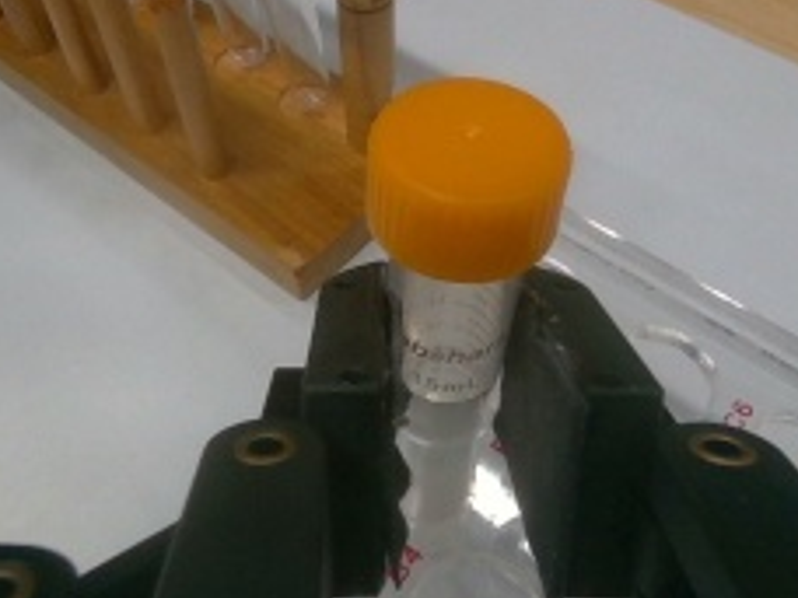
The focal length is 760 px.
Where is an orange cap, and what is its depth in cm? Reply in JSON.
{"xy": [470, 141], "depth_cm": 6.3}
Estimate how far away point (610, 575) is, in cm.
8.0
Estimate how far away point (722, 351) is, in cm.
20.2
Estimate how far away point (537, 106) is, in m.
0.066
